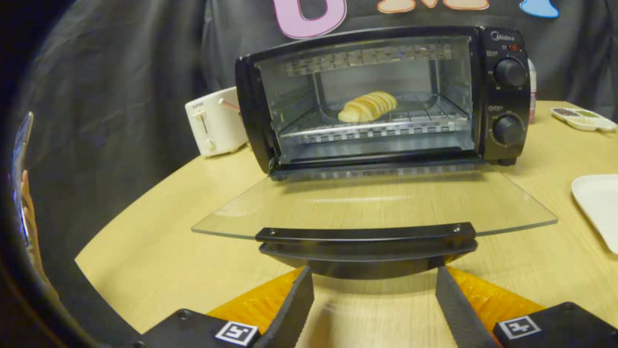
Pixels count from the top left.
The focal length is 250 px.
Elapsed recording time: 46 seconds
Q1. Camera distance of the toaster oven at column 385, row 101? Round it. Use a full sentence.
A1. Looking through the camera, the toaster oven at column 385, row 101 is about 31 cm away.

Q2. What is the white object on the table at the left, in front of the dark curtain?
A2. It looks like a small white pop-up toaster.

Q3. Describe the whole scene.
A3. A black toaster oven sits on a light wooden table with its glass door open, and a pale yellow, ridged food item rests on the rack inside. Two gripper fingers with orange parts reach in from the bottom of the view. Dark fabric with colourful cut-out shapes hangs behind the table, and a few white items sit nearby.

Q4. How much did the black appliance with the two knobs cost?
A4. Can't tell from the photo.

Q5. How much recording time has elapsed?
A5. The elapsed recording time is 46 seconds.

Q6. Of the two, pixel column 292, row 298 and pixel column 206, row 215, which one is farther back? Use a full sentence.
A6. Ranking pixel column 292, row 298 and pixel column 206, row 215 by depth, the farther comes out as pixel column 206, row 215.

